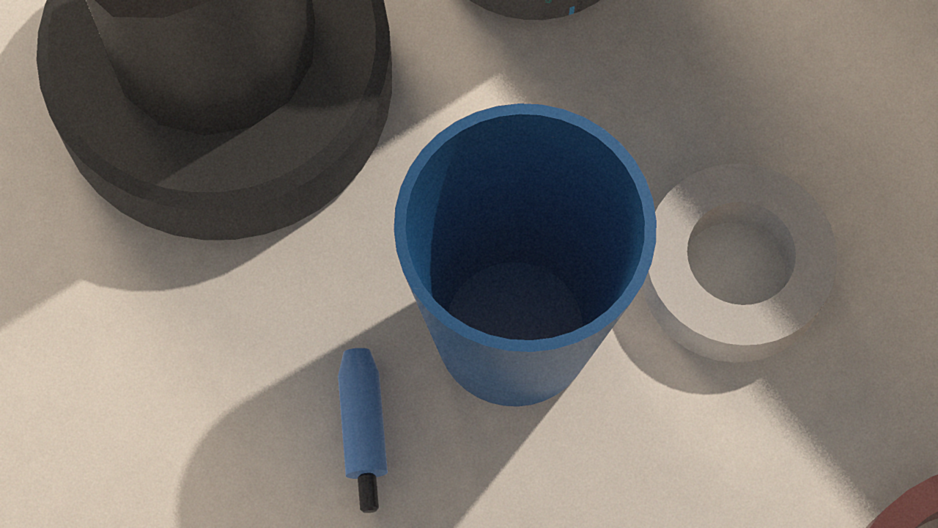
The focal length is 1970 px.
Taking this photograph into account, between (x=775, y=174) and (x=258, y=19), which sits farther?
(x=775, y=174)

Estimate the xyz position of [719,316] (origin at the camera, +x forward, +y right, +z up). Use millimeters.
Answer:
(574, 73, -15)

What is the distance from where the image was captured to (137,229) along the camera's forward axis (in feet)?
1.973

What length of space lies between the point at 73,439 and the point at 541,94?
0.582 ft

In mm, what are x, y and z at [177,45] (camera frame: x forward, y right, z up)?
(514, -76, 57)

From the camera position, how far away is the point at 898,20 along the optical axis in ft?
2.051

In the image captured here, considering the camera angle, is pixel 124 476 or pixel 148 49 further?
pixel 124 476

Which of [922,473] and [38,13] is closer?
[922,473]

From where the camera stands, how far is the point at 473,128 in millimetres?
511

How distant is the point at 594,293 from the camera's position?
22.38 inches

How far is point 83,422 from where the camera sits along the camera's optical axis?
583mm

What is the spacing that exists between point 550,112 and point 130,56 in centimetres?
11.6

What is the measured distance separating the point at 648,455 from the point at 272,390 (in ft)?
0.371

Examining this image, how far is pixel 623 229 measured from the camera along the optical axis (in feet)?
1.723

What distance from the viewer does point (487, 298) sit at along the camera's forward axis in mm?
591

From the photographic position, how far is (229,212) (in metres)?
0.573

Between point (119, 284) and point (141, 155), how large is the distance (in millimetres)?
46

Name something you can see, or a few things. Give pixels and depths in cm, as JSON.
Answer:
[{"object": "cup", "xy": [523, 246], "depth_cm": 58.4}]
